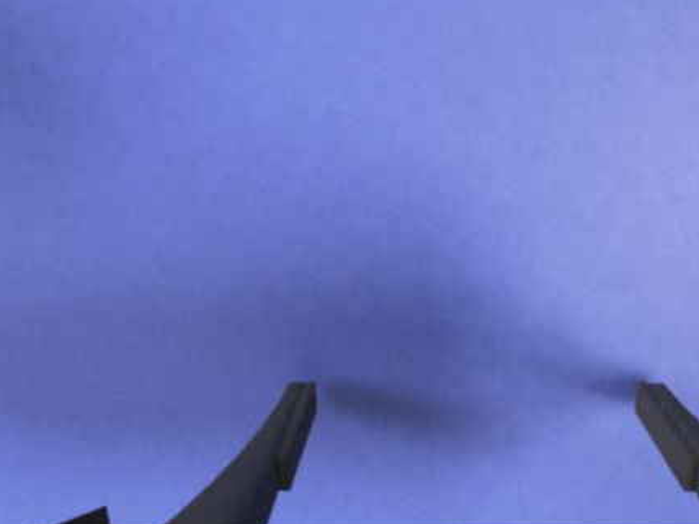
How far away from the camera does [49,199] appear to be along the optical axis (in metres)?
0.131

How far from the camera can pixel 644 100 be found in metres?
0.110

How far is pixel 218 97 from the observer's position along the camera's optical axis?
12.2cm

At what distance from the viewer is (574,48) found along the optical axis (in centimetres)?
11.0

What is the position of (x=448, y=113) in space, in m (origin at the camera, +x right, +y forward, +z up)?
(0.019, 0.116, 0.028)

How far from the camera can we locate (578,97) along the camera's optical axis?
0.112 meters

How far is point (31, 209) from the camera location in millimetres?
132

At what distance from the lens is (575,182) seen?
116 millimetres

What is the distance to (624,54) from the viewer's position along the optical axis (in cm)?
10.9

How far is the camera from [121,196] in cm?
12.9
